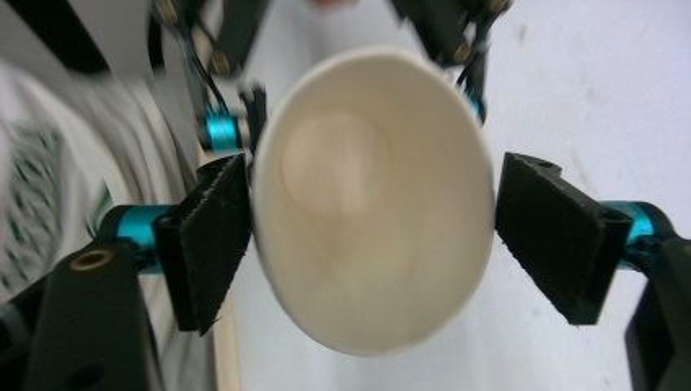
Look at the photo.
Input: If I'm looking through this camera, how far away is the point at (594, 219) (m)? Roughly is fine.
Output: 0.07 m
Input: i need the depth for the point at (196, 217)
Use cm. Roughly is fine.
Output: 7 cm
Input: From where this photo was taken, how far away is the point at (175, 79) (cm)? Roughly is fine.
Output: 38 cm
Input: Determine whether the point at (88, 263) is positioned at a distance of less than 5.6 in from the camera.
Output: Yes
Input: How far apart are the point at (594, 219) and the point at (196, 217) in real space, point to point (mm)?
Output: 83 mm
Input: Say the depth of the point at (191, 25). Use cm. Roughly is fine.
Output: 12 cm
